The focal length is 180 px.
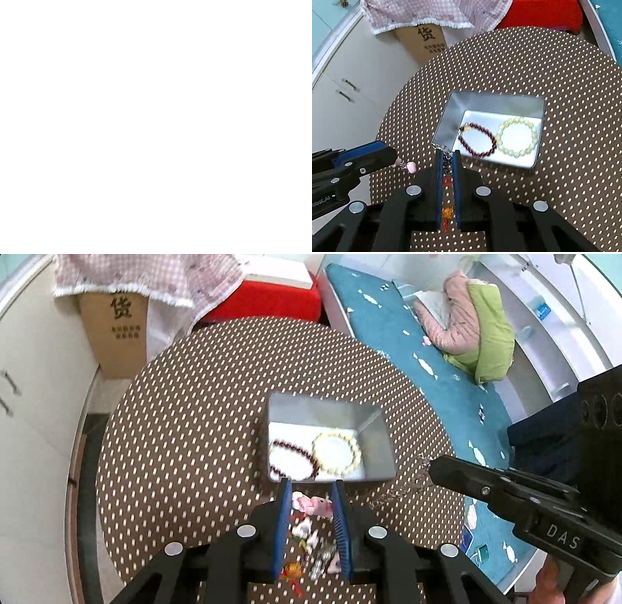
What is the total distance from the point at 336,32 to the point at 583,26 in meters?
1.658

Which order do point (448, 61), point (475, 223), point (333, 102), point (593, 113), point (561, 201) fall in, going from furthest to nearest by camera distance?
point (333, 102) > point (448, 61) > point (593, 113) > point (561, 201) > point (475, 223)

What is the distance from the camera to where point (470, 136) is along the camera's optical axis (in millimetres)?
302

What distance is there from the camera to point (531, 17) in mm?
1033

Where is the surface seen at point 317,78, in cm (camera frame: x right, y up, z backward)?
(-68.0, 20.4, -62.0)

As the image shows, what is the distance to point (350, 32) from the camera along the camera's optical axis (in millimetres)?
728

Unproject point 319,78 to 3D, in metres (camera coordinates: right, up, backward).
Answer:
(-0.670, 0.203, -0.626)

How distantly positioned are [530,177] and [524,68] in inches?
7.79

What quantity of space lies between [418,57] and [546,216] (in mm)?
1278

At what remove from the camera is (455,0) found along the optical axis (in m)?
0.781

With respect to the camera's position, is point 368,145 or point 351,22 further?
point 351,22

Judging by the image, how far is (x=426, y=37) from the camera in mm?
991

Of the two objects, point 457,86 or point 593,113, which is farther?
point 457,86

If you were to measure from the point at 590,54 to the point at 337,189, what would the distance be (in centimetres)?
41.5

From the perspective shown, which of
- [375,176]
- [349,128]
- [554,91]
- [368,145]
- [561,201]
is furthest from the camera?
[349,128]

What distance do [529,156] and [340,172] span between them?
0.234 m

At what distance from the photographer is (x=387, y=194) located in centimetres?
31.0

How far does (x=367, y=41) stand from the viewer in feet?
2.750

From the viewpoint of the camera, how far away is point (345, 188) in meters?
0.099

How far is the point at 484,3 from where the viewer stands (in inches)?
39.48

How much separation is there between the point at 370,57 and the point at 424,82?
706mm

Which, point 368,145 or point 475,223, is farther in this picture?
point 368,145

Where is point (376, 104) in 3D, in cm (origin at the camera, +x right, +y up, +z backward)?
(-52.2, 12.0, -97.2)
